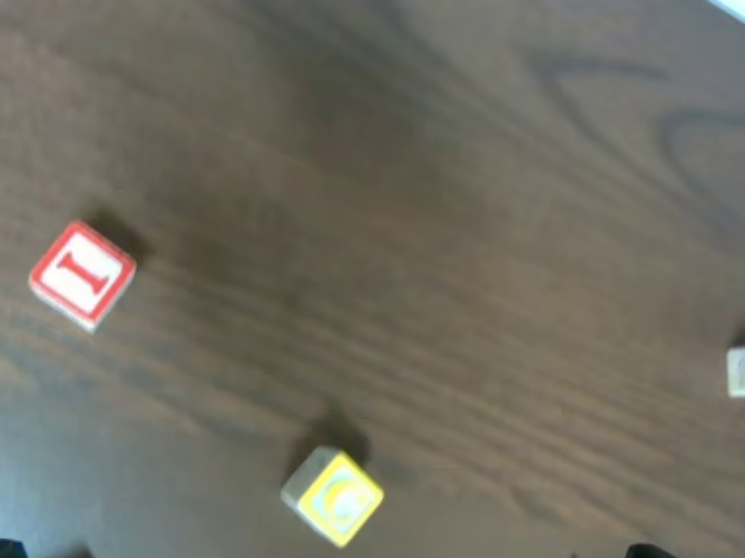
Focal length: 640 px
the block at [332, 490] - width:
3.7 cm
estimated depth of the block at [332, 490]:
27.3 cm
